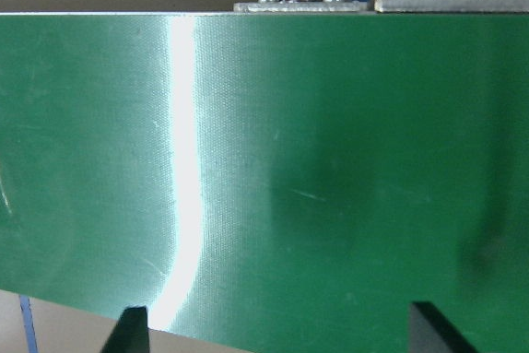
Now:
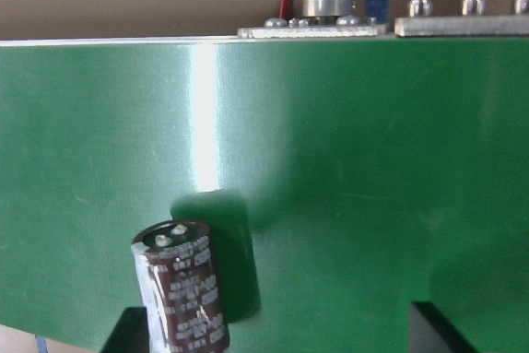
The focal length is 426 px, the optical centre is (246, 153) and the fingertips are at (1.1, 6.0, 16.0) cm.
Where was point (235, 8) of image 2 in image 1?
out of view
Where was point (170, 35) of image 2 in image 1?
[170, 10]
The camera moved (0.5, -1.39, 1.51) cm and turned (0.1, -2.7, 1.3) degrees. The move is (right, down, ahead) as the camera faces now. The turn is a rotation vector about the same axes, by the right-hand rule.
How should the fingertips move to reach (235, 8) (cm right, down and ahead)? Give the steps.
In image 1: out of view, so can't triangulate
Depth ≈ 21.2 cm
Right of the camera = (x − centre x) × depth ÷ focal length = (235 − 246) × 21.2 ÷ 426 = -0.5 cm
Down from the camera = (y − centre y) × depth ÷ focal length = (8 − 153) × 21.2 ÷ 426 = -7.2 cm
Offset = (right, down, depth) − fingertips = (-0.5, -7.2, 21.2) − (1.1, 6.0, 16.0) = (-1.6, -13.2, 5.2) cm
Would closing now pinch that exact spot? no
